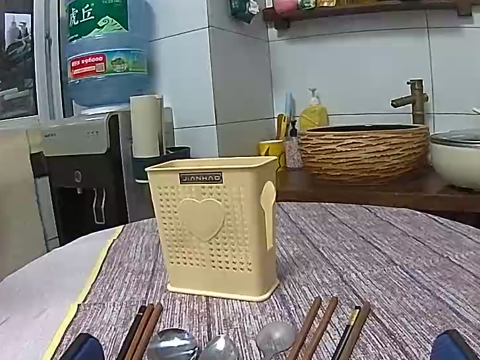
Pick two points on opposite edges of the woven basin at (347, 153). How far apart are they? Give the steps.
True size ~ 14.5 cm
Opposite edges: (363, 125), (363, 182)
Apparent size = 182 - 125 = 57 px
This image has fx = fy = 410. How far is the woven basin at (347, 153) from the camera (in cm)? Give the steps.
Distance = focal length * true size / apparent size = 410 * 14.5 / 57 = 104.3 cm
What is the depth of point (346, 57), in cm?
133.2
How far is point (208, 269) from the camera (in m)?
0.467
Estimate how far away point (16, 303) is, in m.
0.460
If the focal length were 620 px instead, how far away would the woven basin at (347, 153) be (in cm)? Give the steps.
Distance = focal length * true size / apparent size = 620 * 14.5 / 57 = 157.7 cm
